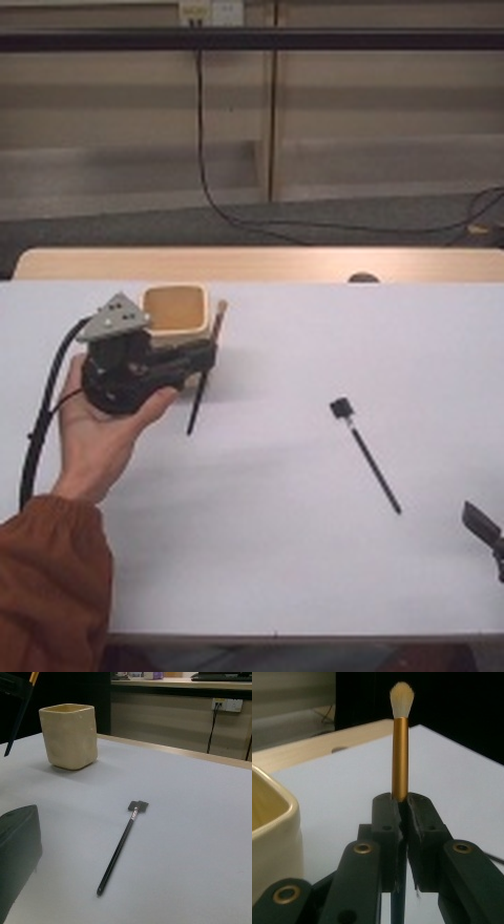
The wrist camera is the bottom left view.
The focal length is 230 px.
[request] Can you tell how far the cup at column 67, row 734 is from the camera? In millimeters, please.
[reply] 403mm
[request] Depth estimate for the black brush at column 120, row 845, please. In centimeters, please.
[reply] 25.6cm
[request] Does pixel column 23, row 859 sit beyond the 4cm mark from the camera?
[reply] Yep
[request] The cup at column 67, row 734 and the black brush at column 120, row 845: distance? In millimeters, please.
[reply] 242mm
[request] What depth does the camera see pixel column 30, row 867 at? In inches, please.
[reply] 3.1in
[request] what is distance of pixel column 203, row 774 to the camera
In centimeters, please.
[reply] 41.9cm
